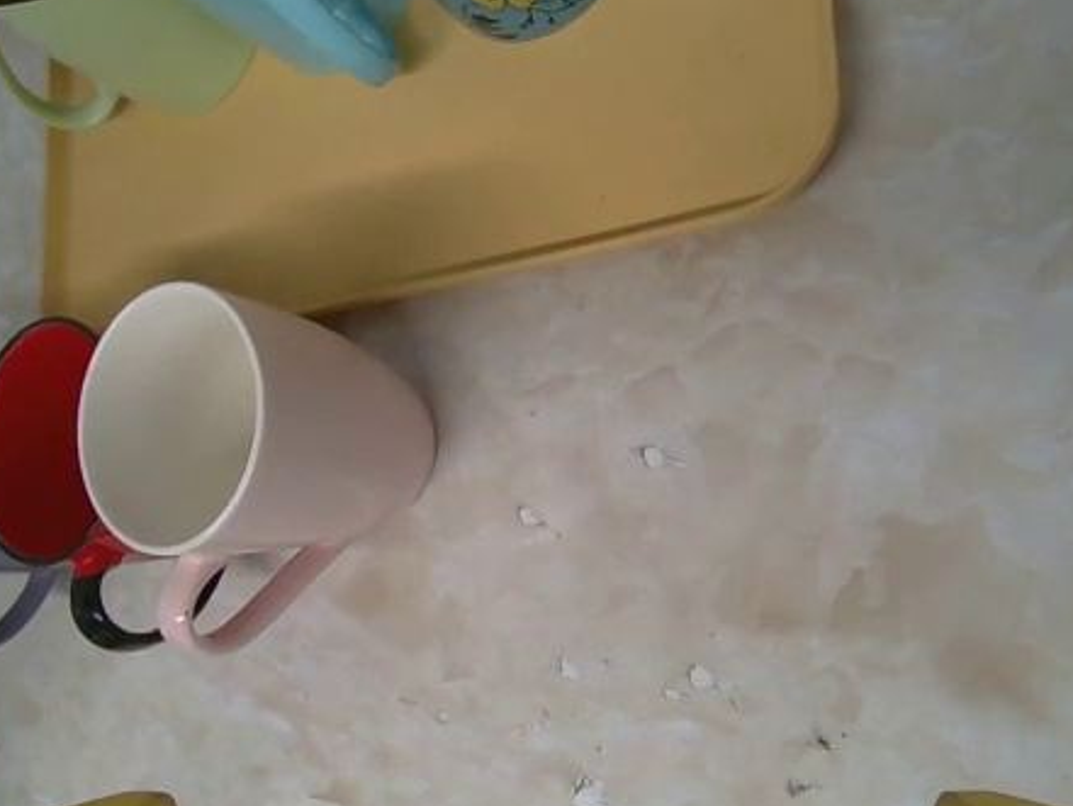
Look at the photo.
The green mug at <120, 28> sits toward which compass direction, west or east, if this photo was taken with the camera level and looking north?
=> west
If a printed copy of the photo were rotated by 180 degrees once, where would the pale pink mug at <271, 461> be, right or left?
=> right
